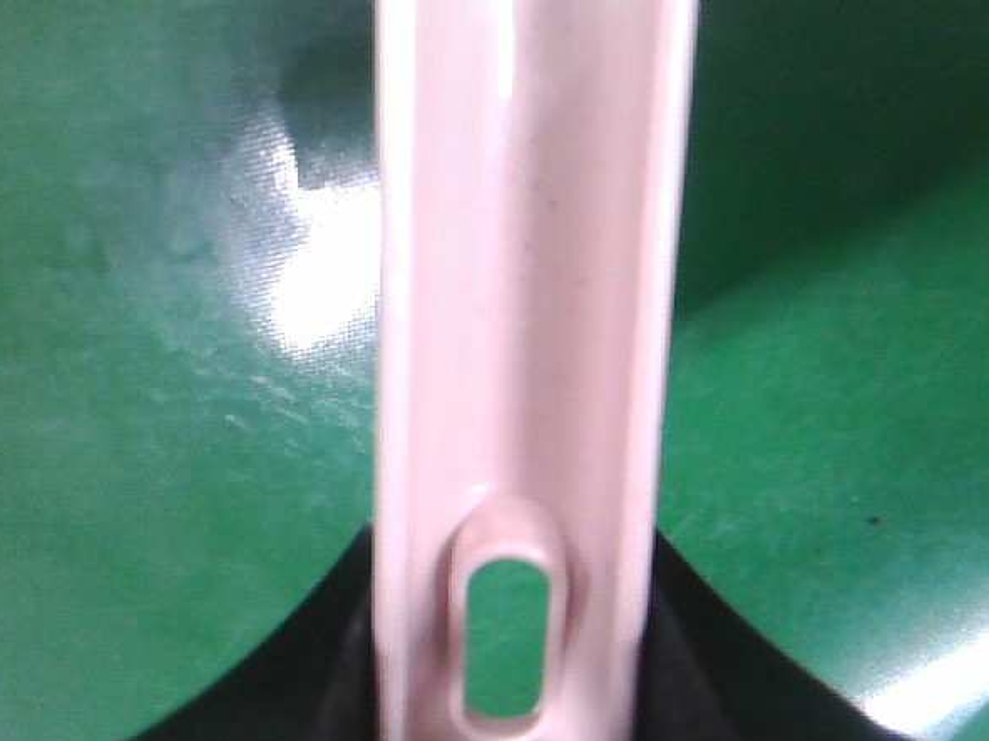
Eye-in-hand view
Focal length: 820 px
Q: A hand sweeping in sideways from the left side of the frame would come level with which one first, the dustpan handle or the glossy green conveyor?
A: the dustpan handle
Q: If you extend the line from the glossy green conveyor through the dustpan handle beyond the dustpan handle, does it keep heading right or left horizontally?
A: left
